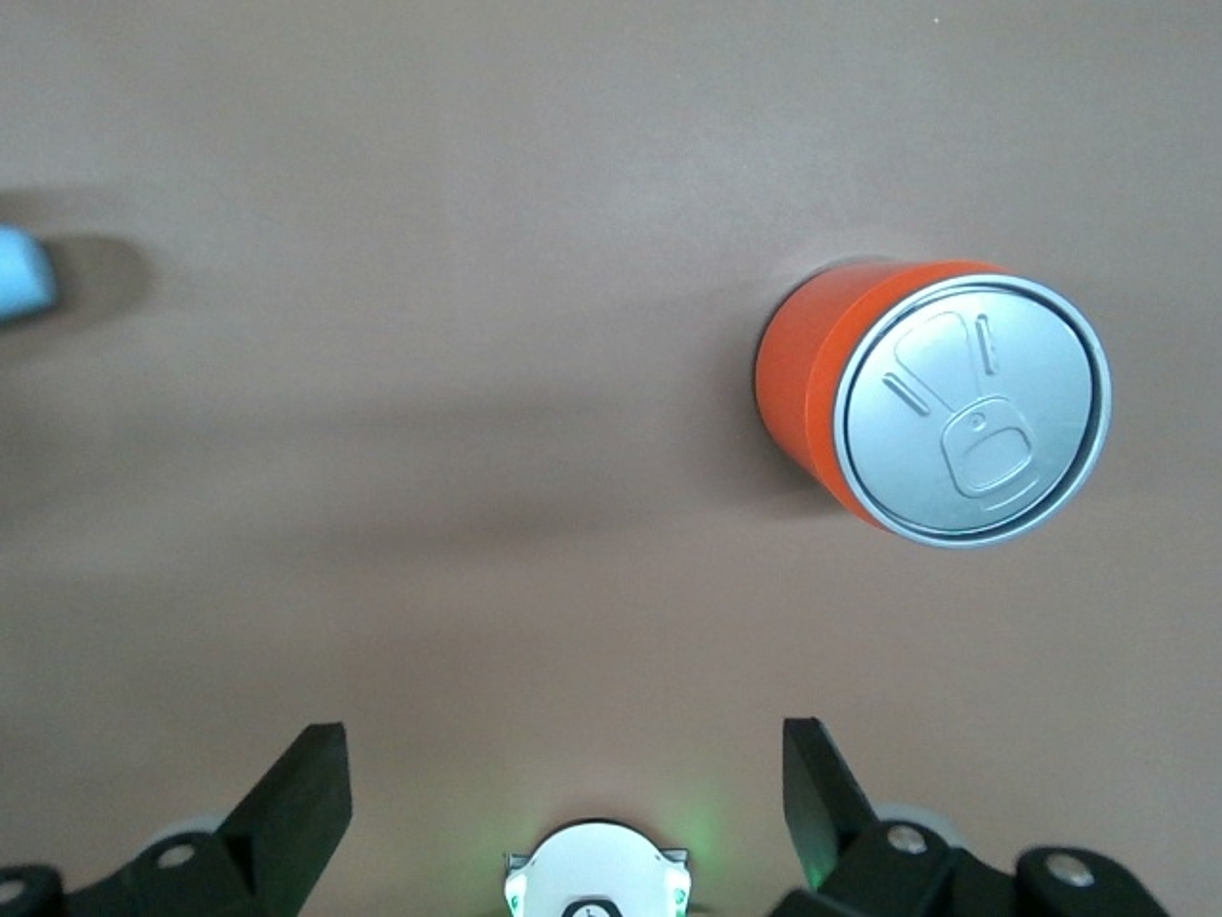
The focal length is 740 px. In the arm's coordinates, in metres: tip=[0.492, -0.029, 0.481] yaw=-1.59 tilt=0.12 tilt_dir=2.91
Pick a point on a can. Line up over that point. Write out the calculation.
Can: at (940, 390)
Going straight down, the gripper lands at: (611, 399)
Gap right in the image ≈ 0.195 m
Gap up in the image ≈ 0.035 m
Image right, in the arm's axes = (cos(yaw), sin(yaw)) = (cos(-1.59), sin(-1.59)) = (-0.019, -1.000)
Image up, in the arm's axes = (-sin(yaw), cos(yaw)) = (1.000, -0.019)
Move = gap right × image right + gap up × image up = 0.195 × (-0.019, -1.000) + 0.035 × (1.000, -0.019) = (0.031, -0.196) m
Goal = tip + move = (0.492, -0.029) + (0.031, -0.196) = (0.523, -0.225) m
Length of the move = √(0.031² + (-0.196)²) = 0.198 m
Lined up already (within 0.02 m)? 0.198 ≥ 0.02, so no
